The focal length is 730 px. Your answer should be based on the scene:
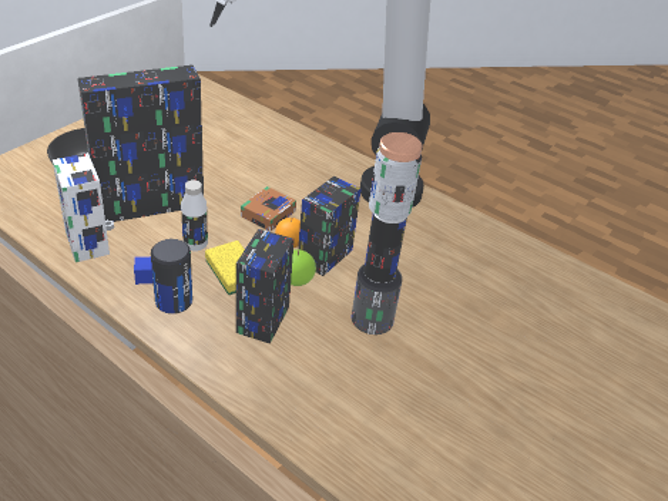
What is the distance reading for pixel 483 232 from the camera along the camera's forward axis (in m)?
1.497

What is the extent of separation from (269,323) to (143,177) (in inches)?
16.39

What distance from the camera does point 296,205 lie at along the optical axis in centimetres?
151.0

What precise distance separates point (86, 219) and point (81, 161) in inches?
4.16

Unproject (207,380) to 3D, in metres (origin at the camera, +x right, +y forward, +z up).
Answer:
(-0.201, 1.148, -0.206)

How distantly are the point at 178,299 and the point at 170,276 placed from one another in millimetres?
56

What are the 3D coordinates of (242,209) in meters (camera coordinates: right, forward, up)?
(-0.184, 1.450, 0.082)

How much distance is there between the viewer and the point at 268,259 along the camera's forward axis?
113.5 centimetres

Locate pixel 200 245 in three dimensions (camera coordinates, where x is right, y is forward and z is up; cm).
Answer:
(-25.6, 137.0, 0.9)

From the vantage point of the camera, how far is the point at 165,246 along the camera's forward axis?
3.917 ft

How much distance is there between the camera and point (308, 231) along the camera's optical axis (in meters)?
1.313

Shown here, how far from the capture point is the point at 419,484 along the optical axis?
1.051 metres

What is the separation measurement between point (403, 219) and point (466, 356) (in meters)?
0.281

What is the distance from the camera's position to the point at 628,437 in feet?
3.774

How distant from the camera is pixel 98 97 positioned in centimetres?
123.3

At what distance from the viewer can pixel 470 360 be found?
4.051ft
